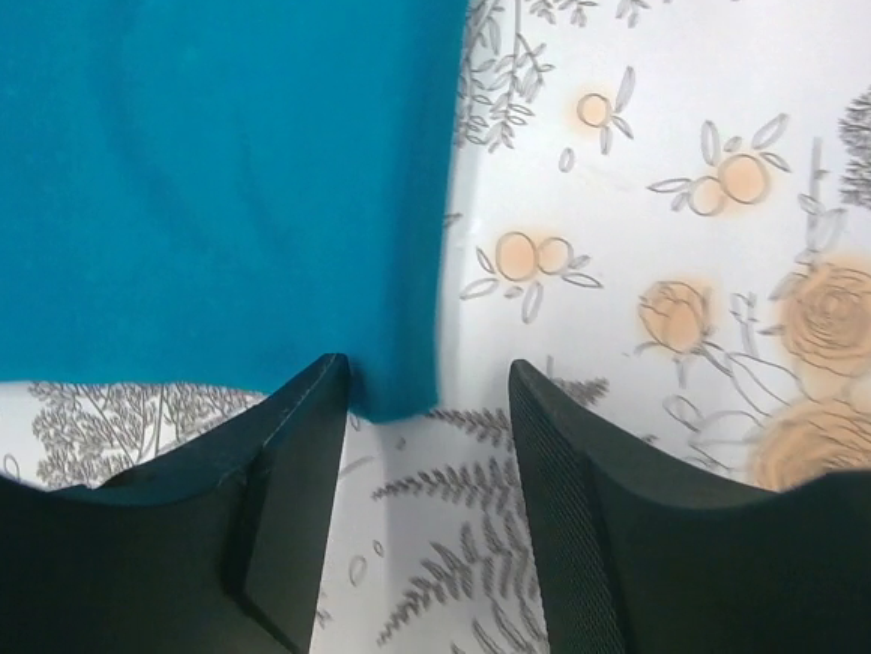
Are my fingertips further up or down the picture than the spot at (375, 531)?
up
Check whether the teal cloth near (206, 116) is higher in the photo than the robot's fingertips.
yes
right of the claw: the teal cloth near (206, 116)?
no
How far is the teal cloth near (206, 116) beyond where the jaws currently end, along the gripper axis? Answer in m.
0.063
